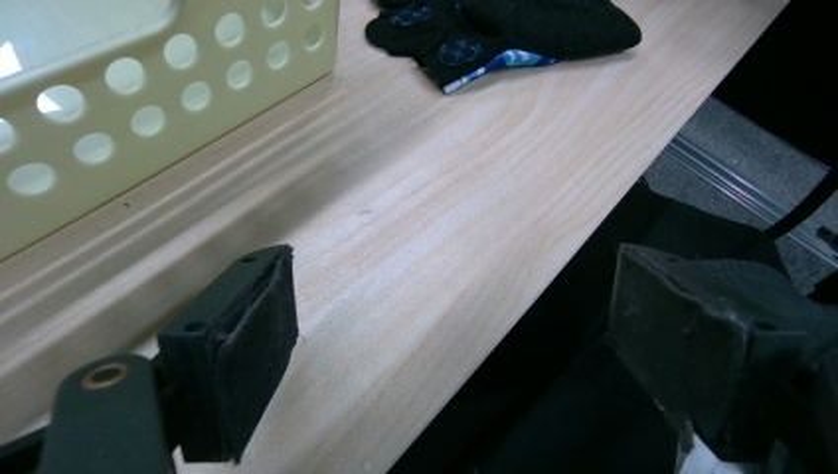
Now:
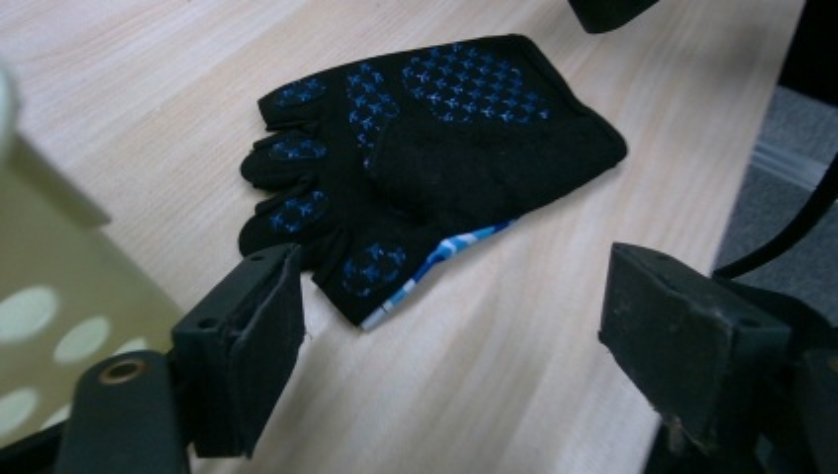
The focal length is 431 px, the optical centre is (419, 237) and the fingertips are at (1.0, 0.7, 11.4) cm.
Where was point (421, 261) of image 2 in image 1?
[491, 57]
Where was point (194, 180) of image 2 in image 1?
out of view
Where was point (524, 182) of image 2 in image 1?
[567, 32]
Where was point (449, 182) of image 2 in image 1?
[517, 14]
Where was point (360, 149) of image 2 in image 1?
out of view
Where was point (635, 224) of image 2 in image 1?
[637, 87]
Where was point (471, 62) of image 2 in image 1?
out of view
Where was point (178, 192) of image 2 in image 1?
out of view
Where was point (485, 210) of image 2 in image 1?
[537, 40]
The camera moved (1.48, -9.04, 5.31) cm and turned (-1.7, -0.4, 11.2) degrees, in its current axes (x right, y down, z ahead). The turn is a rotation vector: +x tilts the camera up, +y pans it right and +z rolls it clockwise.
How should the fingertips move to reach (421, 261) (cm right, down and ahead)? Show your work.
In image 1: (491, 57)
Lens distortion: small
With the camera's turn undone = (491, 57) rotated by (1.7, 0.4, -11.2) degrees = (457, 31)
Parallax in y = 31 − 261 = -230 px
Pixels from centre = 31 − 237 = -206 px
Depth = (focal length × move down − pixels from centre × move ahead) / parallax = (431 × (-9.04) − (-206) × 5.31) / (-230) = (-3896.24 − (-1093.86)) / (-230) = -2802.38 / (-230) = 12.2 cm
Right of the camera = (x − centre x) × depth / focal length = (421 − 419) × 12.2 / 431 = 0.1 cm
Down from the camera = (y − centre y) × depth / focal length = (261 − 237) × 12.2 / 431 = 0.7 cm
Offset = (right, down, depth) − fingertips = (0.1, 0.7, 12.2) − (1.0, 0.7, 11.4) = (-0.9, 0.0, 0.8) cm
Would closing now pinch that exact spot? maybe
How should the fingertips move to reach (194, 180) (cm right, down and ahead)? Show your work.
In image 1: out of view, so can't triangulate
Depth by eye ≈ 13.9 cm
Right of the camera = (x − centre x) × depth / focal length = (194 − 419) × 13.9 / 431 = -7.3 cm
Down from the camera = (y − centre y) × depth / focal length = (180 − 237) × 13.9 / 431 = -1.8 cm
Offset = (right, down, depth) − fingertips = (-7.3, -1.8, 13.9) − (1.0, 0.7, 11.4) = (-8.3, -2.5, 2.5) cm
Would closing now pinch that exact spot? no
